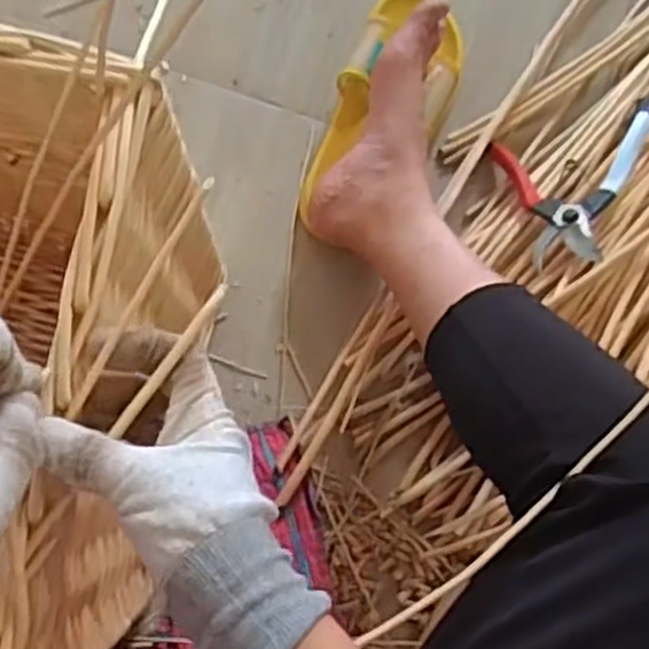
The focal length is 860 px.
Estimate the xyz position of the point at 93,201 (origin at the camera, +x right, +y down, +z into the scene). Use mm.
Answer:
(-107, -57, 412)

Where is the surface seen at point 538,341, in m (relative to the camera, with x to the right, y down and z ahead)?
(0.140, 0.011, 0.558)

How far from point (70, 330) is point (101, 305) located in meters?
0.023

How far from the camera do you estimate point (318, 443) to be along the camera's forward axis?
736mm

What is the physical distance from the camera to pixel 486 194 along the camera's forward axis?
2.700 feet

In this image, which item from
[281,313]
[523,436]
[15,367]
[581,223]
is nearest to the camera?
[15,367]

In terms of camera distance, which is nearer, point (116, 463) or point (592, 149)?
point (116, 463)

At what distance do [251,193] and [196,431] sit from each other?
17.84 inches

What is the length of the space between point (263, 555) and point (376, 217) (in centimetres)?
41.8

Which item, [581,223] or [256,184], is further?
[256,184]

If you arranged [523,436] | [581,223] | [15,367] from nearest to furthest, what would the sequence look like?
1. [15,367]
2. [523,436]
3. [581,223]

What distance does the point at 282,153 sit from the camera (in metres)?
0.820

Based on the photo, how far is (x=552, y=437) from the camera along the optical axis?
50.8 centimetres

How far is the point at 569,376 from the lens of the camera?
52.9 centimetres

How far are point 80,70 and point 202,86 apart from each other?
42.5 cm

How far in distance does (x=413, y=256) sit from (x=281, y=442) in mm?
200

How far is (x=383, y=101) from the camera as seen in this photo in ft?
2.435

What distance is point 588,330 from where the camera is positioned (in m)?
0.689

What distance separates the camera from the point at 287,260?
31.42 inches

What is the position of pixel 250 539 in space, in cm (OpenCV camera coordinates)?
(-3.1, 9.1, 36.0)

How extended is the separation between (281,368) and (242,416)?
0.056 metres

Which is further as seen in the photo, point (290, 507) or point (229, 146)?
point (229, 146)

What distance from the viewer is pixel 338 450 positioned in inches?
29.89
